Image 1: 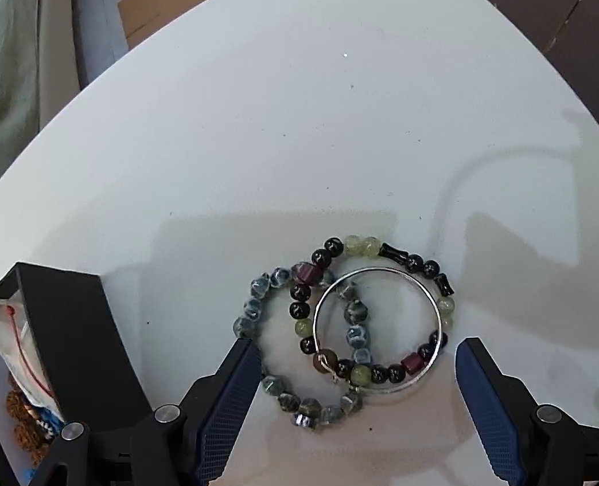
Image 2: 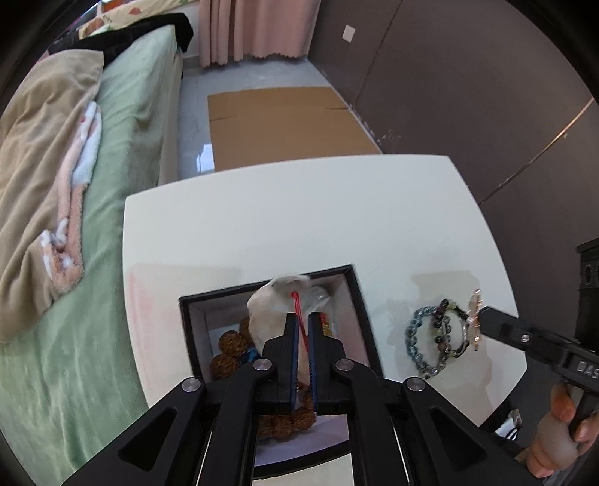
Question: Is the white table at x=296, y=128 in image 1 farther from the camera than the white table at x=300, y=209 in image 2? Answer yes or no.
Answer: No.

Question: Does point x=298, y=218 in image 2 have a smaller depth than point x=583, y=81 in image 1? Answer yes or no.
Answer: Yes.

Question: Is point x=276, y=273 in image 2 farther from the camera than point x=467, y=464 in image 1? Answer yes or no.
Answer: Yes.

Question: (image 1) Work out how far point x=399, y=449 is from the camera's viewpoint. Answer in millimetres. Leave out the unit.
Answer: 131

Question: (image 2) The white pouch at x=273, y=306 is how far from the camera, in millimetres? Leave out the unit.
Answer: 130

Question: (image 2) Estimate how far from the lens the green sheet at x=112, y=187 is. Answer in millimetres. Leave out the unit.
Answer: 202

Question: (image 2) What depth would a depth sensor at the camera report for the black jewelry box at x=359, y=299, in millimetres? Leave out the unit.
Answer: 138

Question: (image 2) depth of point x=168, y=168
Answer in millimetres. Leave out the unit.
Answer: 472

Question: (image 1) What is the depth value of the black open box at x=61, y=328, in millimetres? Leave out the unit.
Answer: 129

